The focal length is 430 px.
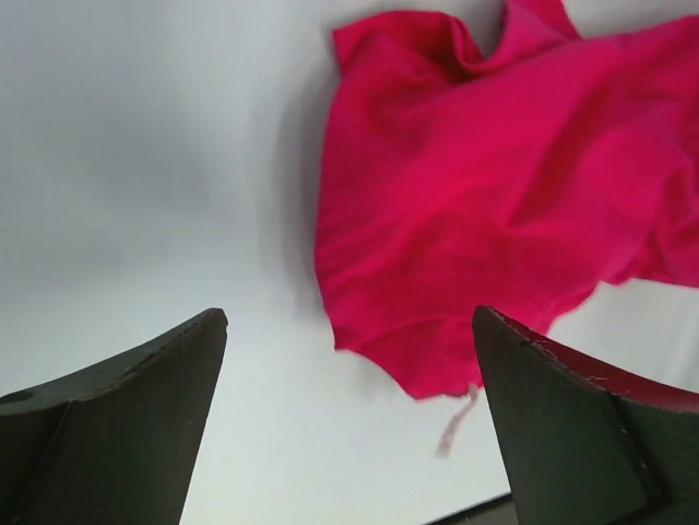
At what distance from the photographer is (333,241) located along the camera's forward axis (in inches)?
6.97

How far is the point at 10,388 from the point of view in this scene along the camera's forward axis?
0.516 feet

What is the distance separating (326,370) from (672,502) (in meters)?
0.176

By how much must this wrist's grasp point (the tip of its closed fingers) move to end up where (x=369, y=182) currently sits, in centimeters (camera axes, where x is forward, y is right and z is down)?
(2.3, 0.8, -5.1)

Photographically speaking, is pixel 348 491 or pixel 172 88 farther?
pixel 348 491

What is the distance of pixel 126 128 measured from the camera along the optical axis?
149 millimetres

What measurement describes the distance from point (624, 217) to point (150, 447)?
10.11 inches

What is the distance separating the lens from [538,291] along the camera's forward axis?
21.0 centimetres

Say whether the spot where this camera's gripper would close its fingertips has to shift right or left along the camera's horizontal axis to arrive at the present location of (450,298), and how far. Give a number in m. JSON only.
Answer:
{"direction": "right", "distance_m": 0.047}

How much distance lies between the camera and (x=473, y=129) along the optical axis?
177mm

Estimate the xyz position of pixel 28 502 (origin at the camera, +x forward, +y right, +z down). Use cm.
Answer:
(6.3, -4.8, 3.5)

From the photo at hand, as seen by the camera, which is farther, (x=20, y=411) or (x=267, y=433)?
(x=267, y=433)

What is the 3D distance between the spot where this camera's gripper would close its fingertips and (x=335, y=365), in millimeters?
86

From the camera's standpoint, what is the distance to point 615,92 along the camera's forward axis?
0.759ft

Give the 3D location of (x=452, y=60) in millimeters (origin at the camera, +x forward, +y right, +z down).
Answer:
(181, 42, -88)

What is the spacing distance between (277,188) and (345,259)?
42 mm

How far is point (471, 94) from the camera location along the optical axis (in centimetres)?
17.2

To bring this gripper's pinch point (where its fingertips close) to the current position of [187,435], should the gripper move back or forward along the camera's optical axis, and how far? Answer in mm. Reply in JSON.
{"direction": "back", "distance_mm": 35}

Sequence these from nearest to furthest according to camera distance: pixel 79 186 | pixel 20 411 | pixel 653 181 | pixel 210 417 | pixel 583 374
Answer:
pixel 20 411 → pixel 583 374 → pixel 79 186 → pixel 210 417 → pixel 653 181

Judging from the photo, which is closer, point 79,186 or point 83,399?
point 83,399

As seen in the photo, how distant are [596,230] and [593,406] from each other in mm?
178

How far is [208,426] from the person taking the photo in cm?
20.2

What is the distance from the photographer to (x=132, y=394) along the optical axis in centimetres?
8.7

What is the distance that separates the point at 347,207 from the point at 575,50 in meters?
0.135

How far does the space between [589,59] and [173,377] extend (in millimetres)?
230

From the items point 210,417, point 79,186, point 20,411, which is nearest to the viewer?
point 20,411

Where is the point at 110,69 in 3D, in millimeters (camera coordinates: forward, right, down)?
(141, -81, -66)
